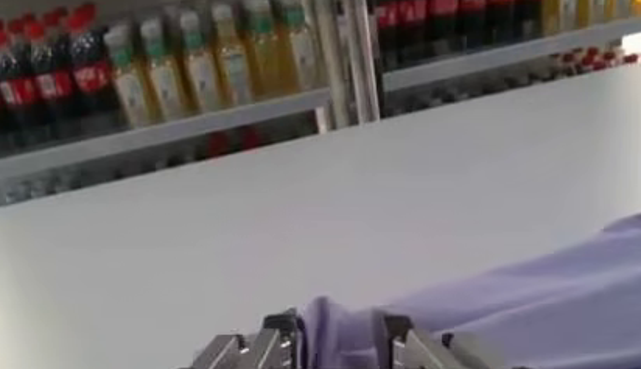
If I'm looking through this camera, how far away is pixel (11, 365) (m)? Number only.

0.296

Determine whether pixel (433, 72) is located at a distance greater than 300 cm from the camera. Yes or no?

No.

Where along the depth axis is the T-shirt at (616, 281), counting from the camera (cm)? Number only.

27.8

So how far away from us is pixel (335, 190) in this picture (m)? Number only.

0.450

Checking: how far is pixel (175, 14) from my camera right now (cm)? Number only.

119.5

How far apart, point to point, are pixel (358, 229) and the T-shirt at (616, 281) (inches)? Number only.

6.6

